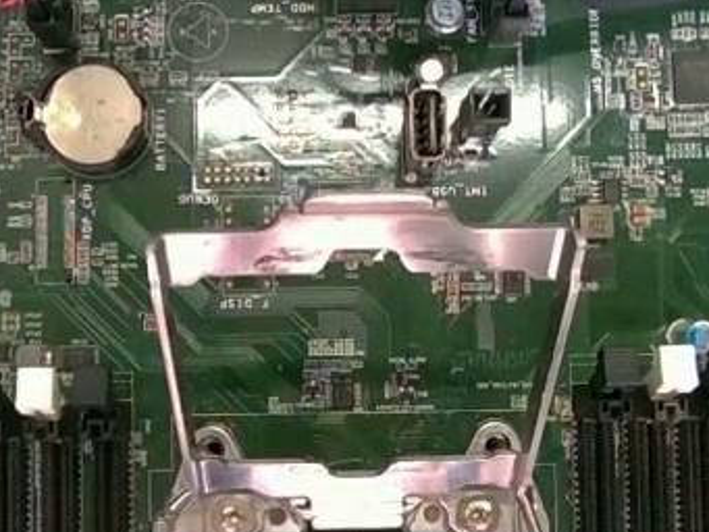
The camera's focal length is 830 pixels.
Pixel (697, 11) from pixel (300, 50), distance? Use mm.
82 mm.
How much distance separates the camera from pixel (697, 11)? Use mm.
178 mm.
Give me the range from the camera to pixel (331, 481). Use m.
0.154 m.
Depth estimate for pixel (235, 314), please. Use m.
0.163 m.
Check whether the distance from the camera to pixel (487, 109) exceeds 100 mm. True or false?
True.
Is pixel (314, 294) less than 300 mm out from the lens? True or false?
True.
